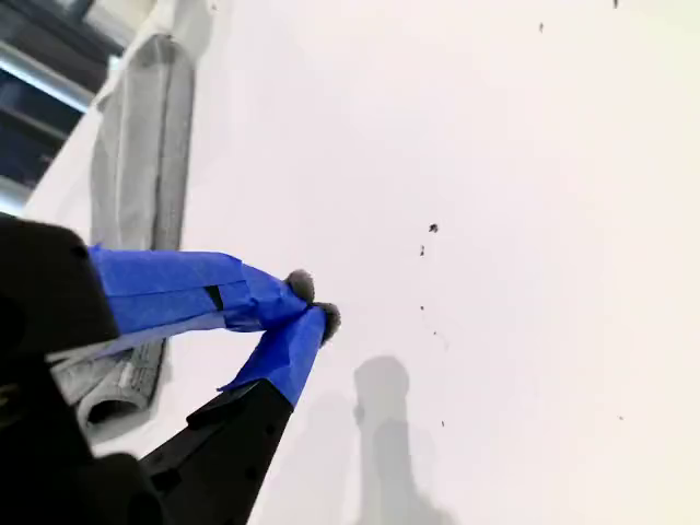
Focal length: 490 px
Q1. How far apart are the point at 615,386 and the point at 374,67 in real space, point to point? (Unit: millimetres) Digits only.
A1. 173

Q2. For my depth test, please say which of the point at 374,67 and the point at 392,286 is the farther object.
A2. point at 374,67

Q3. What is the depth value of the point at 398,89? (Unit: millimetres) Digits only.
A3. 212

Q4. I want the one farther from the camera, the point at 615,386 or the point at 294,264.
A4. point at 294,264

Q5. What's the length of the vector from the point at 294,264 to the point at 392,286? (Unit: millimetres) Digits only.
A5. 59

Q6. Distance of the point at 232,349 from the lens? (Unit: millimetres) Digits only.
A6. 228

